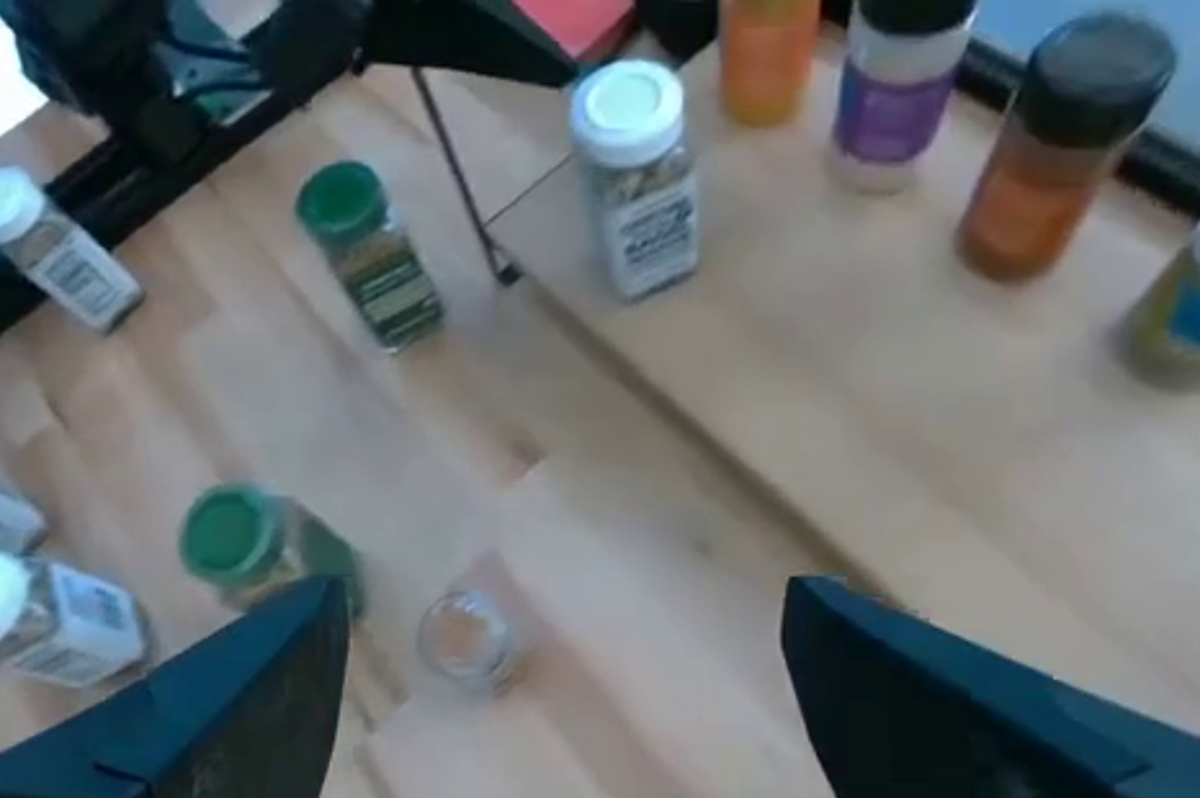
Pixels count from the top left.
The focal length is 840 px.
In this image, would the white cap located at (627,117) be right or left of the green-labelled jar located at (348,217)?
right

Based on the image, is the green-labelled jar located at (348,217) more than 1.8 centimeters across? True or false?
True

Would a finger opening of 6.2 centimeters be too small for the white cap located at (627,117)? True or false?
False

